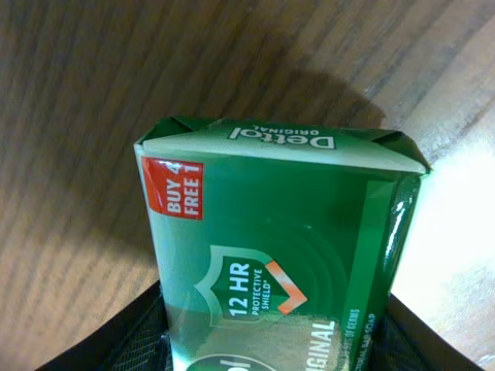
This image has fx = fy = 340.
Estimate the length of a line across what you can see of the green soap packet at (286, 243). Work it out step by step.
Physical span ≈ 4.7 cm
Opposite edges: (154, 243), (403, 243)
Span in pixels = 403 − 154 = 249 px
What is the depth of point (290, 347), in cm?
7.4
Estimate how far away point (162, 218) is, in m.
0.062
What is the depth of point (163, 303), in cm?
7.7
